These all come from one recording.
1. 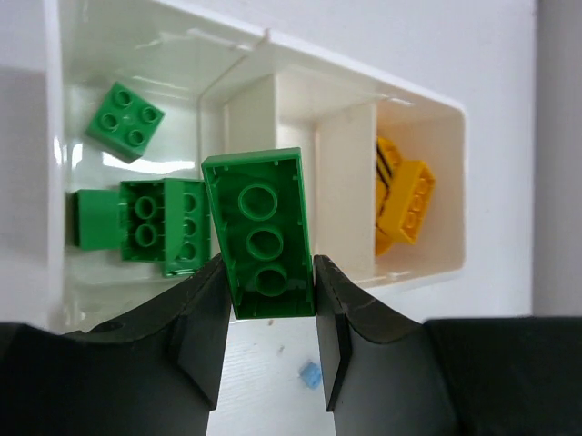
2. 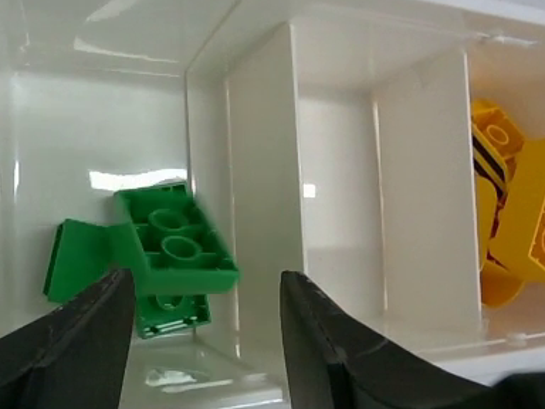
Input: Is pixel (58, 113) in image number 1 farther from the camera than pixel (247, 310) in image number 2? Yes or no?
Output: no
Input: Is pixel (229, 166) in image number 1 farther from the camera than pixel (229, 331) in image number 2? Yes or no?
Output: no
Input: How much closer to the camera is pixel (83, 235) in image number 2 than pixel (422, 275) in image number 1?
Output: 0.052 metres
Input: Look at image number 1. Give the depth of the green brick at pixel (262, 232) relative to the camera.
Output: 0.126 metres
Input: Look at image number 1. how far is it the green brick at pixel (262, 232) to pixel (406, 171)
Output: 0.203 metres
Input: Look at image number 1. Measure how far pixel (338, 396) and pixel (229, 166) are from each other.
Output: 0.074 metres
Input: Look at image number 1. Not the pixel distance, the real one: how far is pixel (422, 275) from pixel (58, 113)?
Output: 0.238 metres
